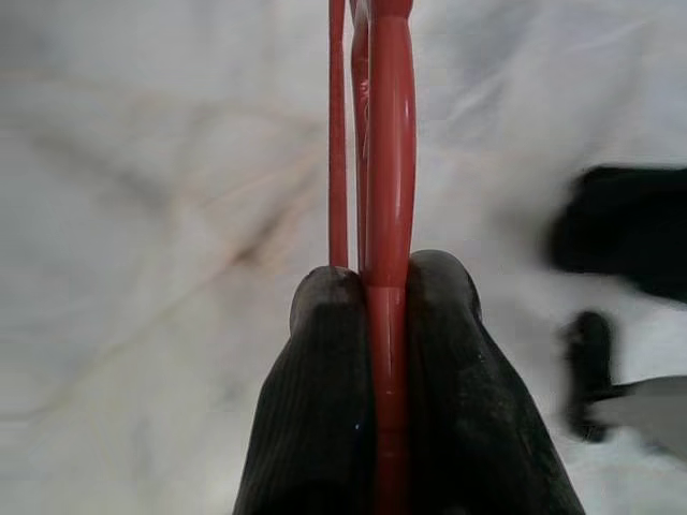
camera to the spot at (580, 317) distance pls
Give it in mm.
646 millimetres
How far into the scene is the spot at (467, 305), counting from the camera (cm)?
7.1 centimetres
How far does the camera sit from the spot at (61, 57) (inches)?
32.9 inches
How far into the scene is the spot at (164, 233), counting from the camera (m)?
0.672 metres
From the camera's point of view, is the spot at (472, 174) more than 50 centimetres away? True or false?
true
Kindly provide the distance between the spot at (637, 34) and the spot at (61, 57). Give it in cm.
105.0 centimetres
